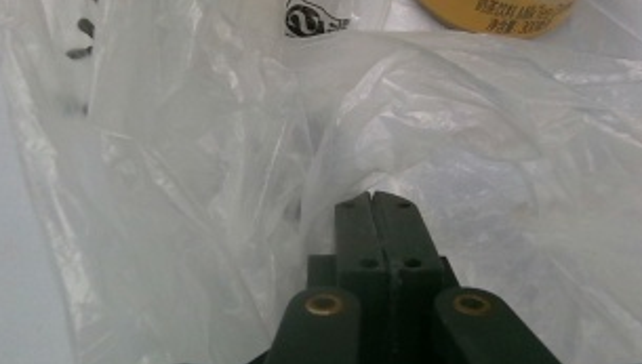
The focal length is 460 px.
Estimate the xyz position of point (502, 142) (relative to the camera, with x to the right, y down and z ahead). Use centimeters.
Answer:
(5.4, -1.2, 13.5)

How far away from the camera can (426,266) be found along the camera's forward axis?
0.265 feet

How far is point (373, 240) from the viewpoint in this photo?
9.0 centimetres

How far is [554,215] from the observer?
12.7cm

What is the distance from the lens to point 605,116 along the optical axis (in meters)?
0.15

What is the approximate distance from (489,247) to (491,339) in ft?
0.21

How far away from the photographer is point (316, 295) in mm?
74

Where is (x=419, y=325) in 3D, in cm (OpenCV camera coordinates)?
(1.7, 2.5, 7.9)

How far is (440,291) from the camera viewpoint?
0.262 ft

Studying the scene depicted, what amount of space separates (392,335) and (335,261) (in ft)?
0.05

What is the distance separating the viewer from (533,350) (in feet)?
0.20

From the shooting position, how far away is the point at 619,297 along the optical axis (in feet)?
0.37

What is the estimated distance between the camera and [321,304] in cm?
7.3

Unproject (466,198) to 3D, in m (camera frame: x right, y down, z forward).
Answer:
(0.040, 0.005, 0.126)

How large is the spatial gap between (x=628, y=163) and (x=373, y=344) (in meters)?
0.11
